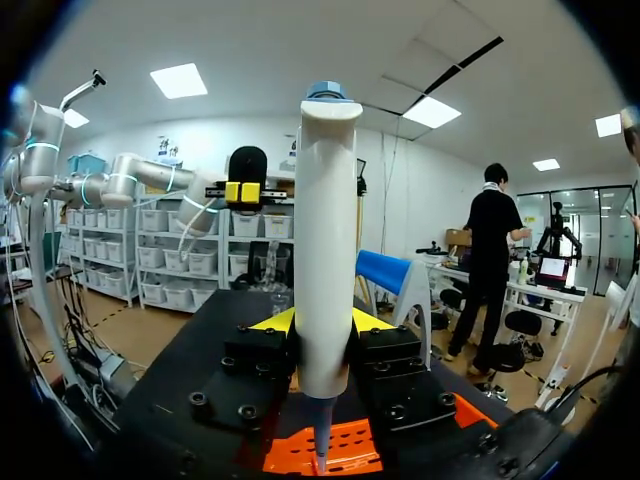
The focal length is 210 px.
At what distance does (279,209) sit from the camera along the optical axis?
251.5cm

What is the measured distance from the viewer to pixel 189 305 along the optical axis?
190.7 cm

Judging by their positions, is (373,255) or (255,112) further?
(255,112)

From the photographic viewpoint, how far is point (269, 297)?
915mm

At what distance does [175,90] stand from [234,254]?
2108mm

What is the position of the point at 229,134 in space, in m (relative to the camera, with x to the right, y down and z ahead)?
(-1.279, -1.342, 2.427)

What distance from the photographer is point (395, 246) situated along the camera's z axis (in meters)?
2.96

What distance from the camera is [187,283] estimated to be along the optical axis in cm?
206.2

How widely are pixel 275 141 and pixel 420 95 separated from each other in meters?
1.91

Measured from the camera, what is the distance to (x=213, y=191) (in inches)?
11.94

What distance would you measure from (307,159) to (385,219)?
297.8 cm

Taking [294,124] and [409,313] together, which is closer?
[409,313]

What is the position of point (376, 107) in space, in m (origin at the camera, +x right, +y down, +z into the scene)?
(0.651, -1.569, 2.233)

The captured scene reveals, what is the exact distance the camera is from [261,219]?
2.15m

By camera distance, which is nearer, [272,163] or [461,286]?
[461,286]

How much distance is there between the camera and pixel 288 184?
2387 millimetres

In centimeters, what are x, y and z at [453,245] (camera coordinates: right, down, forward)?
(212.0, 19.2, 299.5)

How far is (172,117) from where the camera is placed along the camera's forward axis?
7.113ft

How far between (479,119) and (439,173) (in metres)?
1.33

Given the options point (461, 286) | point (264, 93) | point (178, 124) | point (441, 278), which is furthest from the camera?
point (441, 278)

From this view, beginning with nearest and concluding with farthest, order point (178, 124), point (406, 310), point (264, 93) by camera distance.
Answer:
point (406, 310), point (264, 93), point (178, 124)

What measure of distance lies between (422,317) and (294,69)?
2.23 metres

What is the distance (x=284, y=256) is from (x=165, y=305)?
5.099 ft
